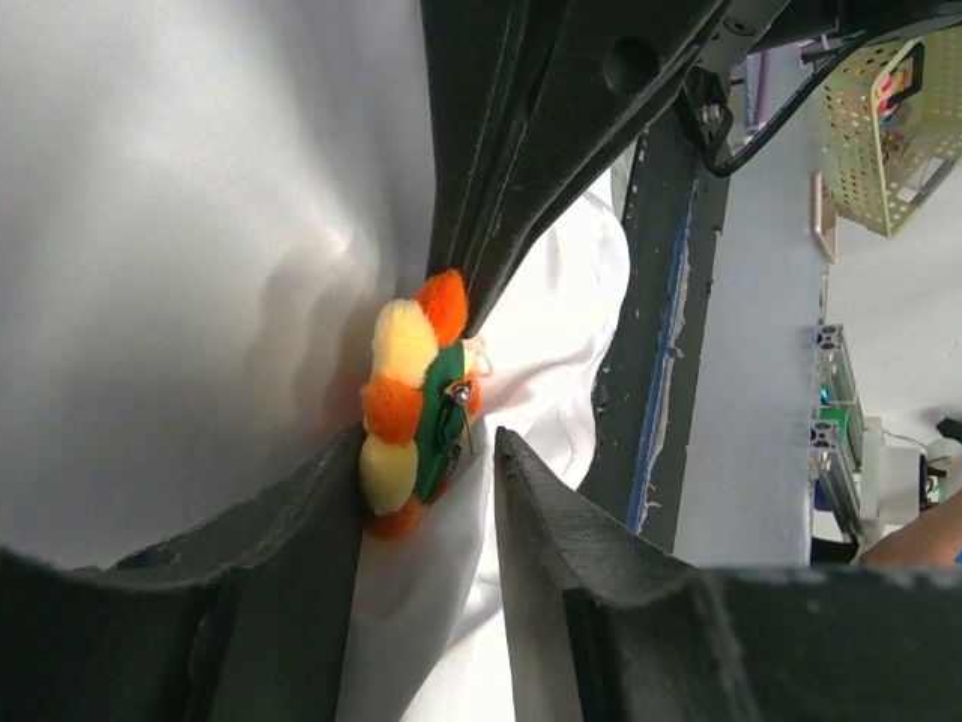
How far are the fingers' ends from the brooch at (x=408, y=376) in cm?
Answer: 2.6 centimetres
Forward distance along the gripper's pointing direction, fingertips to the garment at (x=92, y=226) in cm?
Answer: 0.8 centimetres
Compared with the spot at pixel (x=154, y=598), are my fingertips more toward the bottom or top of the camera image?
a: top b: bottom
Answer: a: top
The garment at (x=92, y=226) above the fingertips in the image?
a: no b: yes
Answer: b: yes
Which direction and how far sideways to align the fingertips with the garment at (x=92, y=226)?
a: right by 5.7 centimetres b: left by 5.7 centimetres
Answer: b: left by 5.7 centimetres
